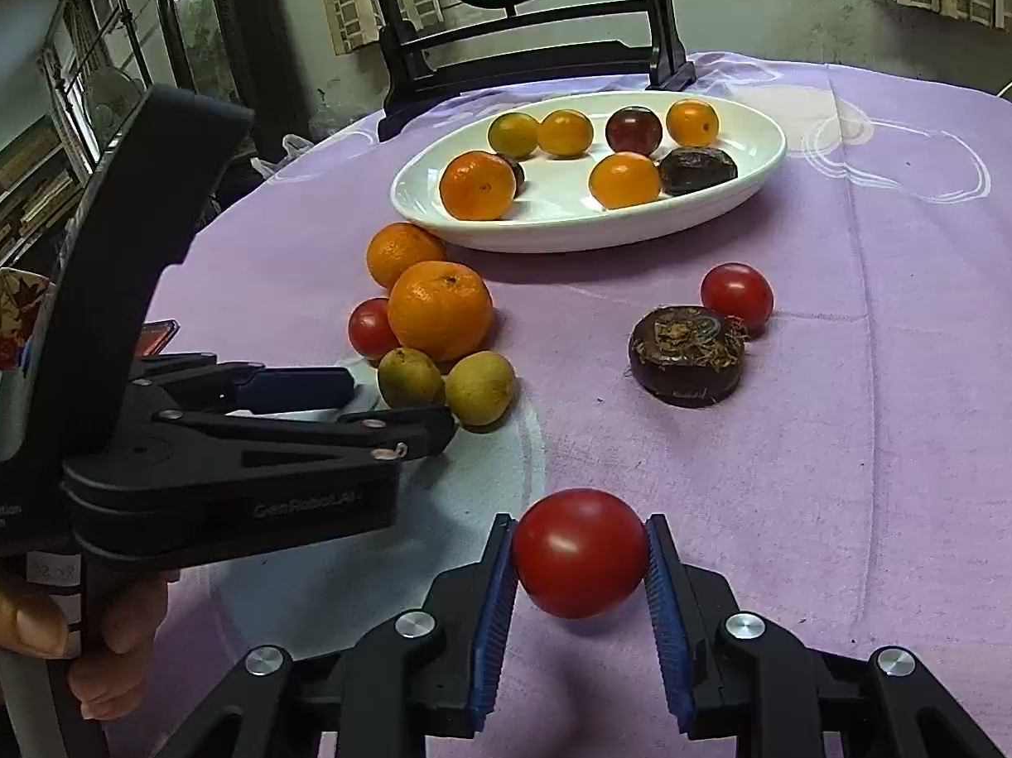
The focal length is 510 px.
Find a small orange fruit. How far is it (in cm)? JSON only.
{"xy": [691, 122], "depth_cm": 30.6}
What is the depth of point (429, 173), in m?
0.330
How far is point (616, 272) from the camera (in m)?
0.243
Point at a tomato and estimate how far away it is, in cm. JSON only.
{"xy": [580, 544], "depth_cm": 10.1}
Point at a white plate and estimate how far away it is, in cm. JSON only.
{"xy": [530, 223], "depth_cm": 21.4}
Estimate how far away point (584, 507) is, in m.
0.106
